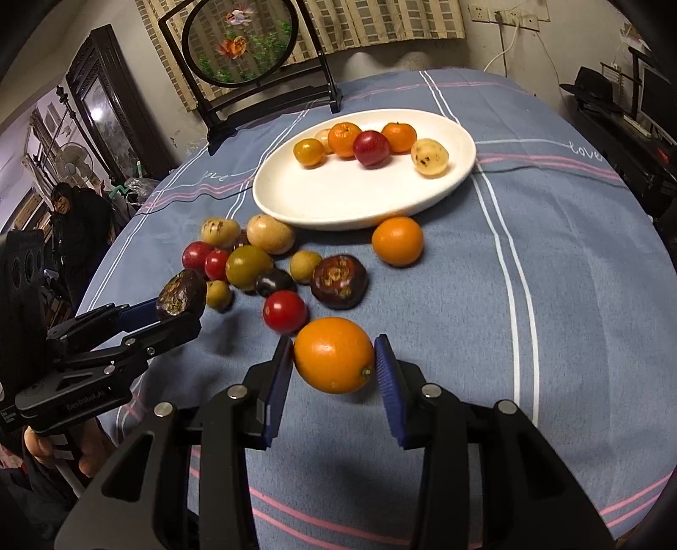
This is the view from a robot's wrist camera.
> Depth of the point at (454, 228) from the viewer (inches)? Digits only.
7.7
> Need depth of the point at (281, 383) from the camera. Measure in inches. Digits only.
3.6
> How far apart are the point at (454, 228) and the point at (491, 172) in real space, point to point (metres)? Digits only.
0.097
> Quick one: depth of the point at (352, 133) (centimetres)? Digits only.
27.8
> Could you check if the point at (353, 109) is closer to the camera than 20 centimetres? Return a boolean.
False
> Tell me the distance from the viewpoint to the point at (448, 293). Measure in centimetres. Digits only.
16.6
